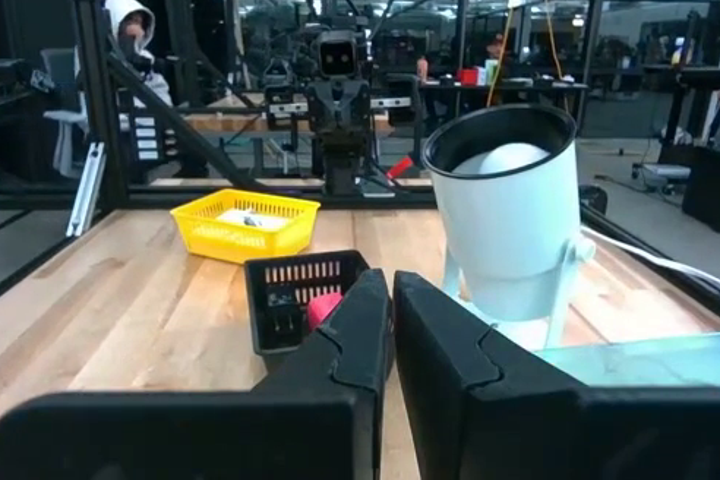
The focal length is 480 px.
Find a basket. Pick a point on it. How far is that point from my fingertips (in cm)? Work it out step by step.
Where the fingertips would meet: pixel (400, 298), depth ≈ 10.9 cm
Basket: pixel (217, 239), depth ≈ 56.1 cm
Ahead = object depth − fingertip depth = 56.1 − 10.9 = 45.2 cm
Right of the fingertips ≈ -17.1 cm
Down from the fingertips ≈ 0.7 cm
Distance = √(ahead² + right² + down²) = √(45.2² + (-17.1)² + 0.7²) = 48.3 cm
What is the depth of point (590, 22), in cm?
372.5
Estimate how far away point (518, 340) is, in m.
0.39
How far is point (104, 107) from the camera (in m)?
0.69
